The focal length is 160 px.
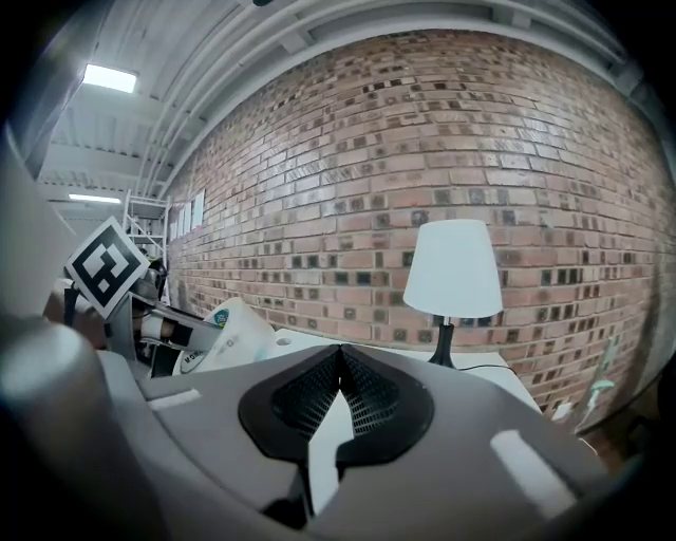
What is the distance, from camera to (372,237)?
0.482 m

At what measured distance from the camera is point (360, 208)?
491 millimetres

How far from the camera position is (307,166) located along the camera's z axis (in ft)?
1.853

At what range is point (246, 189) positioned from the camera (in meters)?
0.721

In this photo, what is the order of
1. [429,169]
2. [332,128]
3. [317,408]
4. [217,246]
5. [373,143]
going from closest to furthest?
1. [317,408]
2. [429,169]
3. [373,143]
4. [332,128]
5. [217,246]

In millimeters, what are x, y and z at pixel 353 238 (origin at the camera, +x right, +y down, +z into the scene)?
(43, -92, 506)

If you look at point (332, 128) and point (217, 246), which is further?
point (217, 246)

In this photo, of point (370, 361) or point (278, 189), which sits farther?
point (278, 189)

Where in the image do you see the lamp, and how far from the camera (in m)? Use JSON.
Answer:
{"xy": [453, 268], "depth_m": 0.238}

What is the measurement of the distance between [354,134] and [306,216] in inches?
13.95

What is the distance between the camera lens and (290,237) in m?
0.605

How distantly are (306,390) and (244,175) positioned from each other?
3.307 ft

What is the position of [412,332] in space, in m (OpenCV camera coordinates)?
(0.222, 0.201, 0.443)

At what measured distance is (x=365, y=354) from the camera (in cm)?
9.0

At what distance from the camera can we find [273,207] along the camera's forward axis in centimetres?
64.1

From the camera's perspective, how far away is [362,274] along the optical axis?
0.499m

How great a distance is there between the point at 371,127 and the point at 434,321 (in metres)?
0.684

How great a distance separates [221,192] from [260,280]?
2.266 ft
